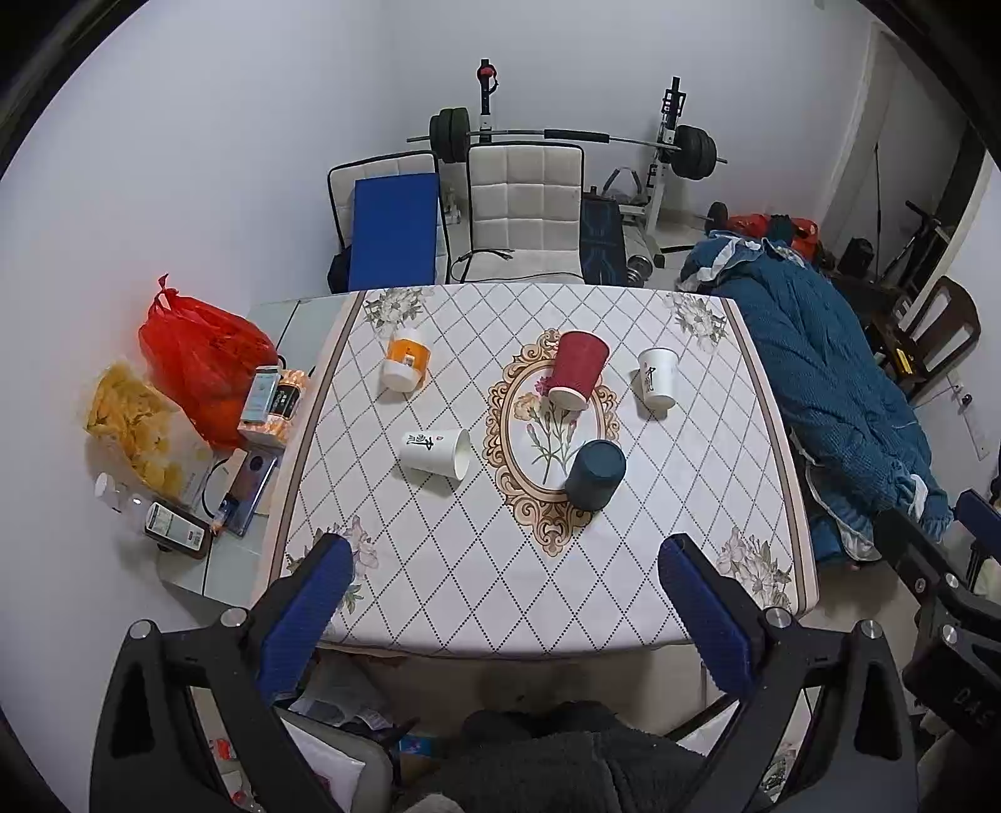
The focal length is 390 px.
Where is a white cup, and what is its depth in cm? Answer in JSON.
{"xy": [443, 453], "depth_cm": 50.6}
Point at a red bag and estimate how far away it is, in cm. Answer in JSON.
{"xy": [203, 354], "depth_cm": 50.9}
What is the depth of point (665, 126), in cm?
143.1
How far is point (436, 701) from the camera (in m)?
0.907
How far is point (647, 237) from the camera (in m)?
2.028
